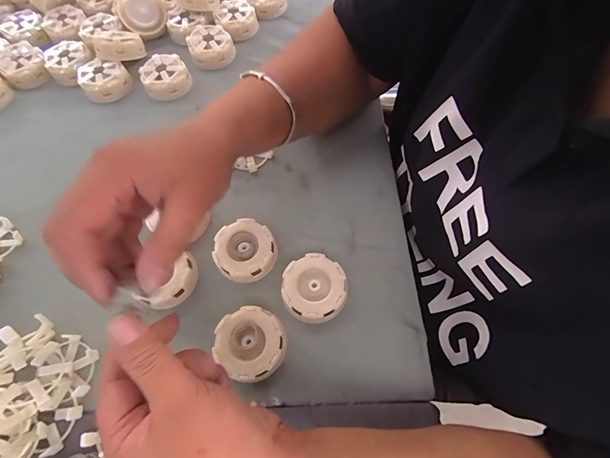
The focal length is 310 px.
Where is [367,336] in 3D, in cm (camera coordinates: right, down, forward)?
(5.9, 10.1, 29.6)

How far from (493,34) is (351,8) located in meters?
0.145

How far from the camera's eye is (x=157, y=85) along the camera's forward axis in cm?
40.8

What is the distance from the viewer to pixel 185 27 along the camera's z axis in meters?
0.442

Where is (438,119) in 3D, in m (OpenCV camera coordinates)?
(0.111, -0.092, 0.262)

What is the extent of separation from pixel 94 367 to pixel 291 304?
0.188 meters

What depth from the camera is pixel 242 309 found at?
28.8 cm

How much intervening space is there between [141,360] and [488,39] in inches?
11.75

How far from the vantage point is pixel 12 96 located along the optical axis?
1.405 ft

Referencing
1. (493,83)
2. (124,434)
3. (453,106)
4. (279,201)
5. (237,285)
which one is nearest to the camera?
(124,434)

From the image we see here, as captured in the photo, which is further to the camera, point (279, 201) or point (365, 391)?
point (279, 201)

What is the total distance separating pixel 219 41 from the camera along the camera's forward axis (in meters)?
0.434

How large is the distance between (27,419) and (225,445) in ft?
0.692

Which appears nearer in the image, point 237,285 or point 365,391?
point 365,391

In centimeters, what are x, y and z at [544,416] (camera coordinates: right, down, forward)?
(16.6, 13.0, 21.8)

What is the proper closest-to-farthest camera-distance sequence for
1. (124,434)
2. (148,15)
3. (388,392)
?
1. (124,434)
2. (388,392)
3. (148,15)

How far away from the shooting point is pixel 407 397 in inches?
10.73

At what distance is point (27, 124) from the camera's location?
1.327 feet

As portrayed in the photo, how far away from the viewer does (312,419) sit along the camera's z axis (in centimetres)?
26.5

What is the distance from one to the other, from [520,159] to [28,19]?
64.8 cm

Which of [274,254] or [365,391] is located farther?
[274,254]

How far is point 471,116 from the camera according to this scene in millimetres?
240

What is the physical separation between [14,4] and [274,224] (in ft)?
1.788
